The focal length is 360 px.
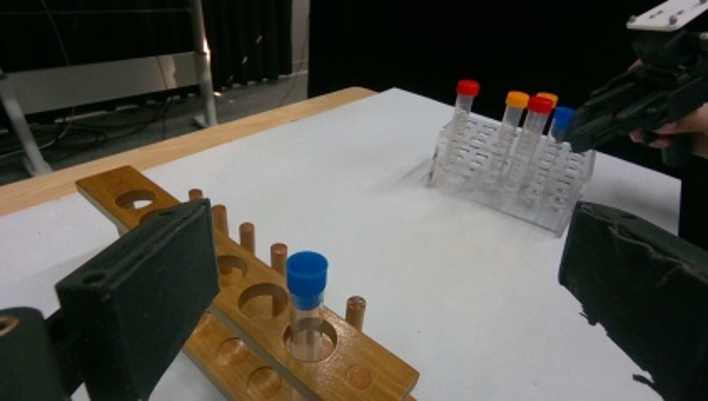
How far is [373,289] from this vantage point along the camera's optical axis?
29.6 cm

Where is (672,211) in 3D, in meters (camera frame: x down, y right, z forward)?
(0.012, 0.394, 0.446)

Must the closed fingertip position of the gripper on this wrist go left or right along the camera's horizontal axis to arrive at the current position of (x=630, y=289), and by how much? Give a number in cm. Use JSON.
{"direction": "right", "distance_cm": 4.5}

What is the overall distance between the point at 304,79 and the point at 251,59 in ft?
1.498

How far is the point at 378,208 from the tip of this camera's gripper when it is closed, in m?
0.280

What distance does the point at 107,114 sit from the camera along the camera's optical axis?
1.959m

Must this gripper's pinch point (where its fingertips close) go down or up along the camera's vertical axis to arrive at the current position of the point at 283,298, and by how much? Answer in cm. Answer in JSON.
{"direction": "down", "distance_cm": 4.0}

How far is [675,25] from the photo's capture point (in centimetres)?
32.0

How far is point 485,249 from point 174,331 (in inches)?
12.72

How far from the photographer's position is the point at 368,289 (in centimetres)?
29.6

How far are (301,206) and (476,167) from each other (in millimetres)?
195

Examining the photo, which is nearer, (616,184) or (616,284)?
(616,284)

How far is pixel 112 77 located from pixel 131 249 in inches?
71.31

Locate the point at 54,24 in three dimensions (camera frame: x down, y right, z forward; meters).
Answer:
(-0.715, -1.210, 1.455)

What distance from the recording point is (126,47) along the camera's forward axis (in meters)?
1.754

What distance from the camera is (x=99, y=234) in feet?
1.044

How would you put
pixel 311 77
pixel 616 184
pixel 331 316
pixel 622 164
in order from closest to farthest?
pixel 331 316
pixel 616 184
pixel 622 164
pixel 311 77

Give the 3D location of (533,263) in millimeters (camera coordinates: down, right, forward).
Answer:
(59, 170, 342)

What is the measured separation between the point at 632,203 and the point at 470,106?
258mm

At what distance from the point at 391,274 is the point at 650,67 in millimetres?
341

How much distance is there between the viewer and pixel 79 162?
1556 millimetres

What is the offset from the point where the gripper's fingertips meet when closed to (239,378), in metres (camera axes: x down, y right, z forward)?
(0.095, -0.076, 0.096)

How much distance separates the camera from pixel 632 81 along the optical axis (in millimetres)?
378

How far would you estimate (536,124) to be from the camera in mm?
353

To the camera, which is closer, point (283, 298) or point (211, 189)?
point (283, 298)

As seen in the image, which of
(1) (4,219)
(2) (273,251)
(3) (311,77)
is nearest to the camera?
(2) (273,251)

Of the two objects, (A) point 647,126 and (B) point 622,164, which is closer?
(A) point 647,126
